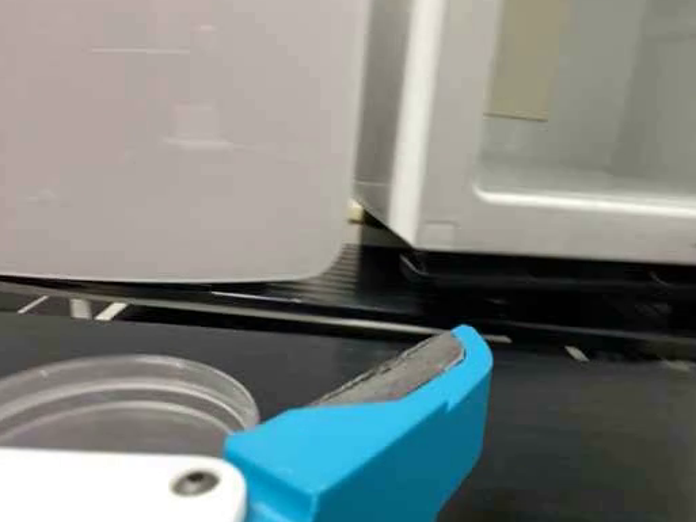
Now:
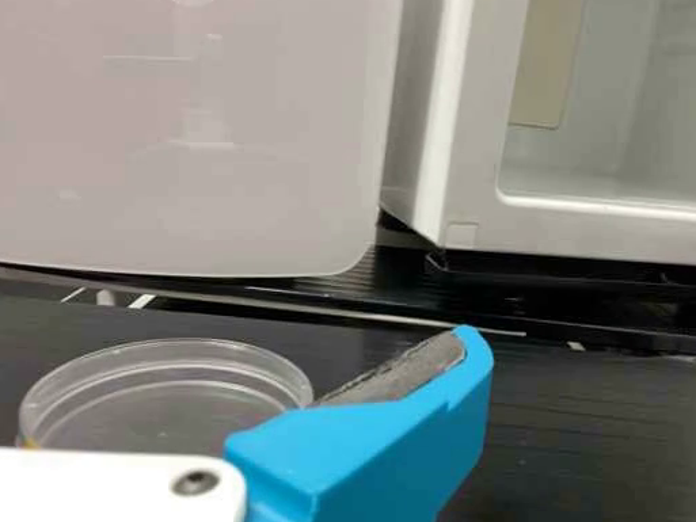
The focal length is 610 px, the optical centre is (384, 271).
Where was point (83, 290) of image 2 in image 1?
[44, 300]
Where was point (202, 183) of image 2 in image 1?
[162, 184]
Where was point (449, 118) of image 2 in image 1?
[424, 111]
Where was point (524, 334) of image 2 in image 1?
[508, 339]
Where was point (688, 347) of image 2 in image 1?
[680, 351]
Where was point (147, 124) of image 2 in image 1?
[100, 120]
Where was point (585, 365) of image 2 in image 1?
[574, 371]
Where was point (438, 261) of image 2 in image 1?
[415, 262]
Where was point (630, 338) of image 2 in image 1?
[619, 342]
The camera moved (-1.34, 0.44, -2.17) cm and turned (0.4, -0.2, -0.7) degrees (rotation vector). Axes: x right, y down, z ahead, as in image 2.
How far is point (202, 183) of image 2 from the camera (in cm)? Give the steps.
Match in image 1: (162, 184)
Lens distortion: small
With the camera's turn undone = (162, 184) rotated by (-0.4, 0.2, 0.7) degrees = (166, 186)
Parallax in x = 166 − 202 = -36 px
Pixels from centre = 166 − 384 = -218 px
Depth = (focal length × move right − pixels from centre × move ahead) ÷ parallax = (610 × (-1.34) − (-218) × (-2.17)) ÷ (-36) = (-817.4 − 473.06) ÷ (-36) = -1290.46 ÷ (-36) = 35.8 cm
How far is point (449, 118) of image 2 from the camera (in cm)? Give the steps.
Match in image 1: (424, 111)
Lens distortion: small
With the camera's turn undone = (424, 111) rotated by (-0.4, 0.2, 0.7) degrees = (428, 116)
Parallax in x = 428 − 449 = -21 px
Pixels from centre = 428 − 384 = 44 px
Depth = (focal length × move right − pixels from centre × move ahead) ÷ parallax = (610 × (-1.34) − 44 × (-2.17)) ÷ (-21) = (-817.4 − (-95.48)) ÷ (-21) = -721.92 ÷ (-21) = 34.4 cm
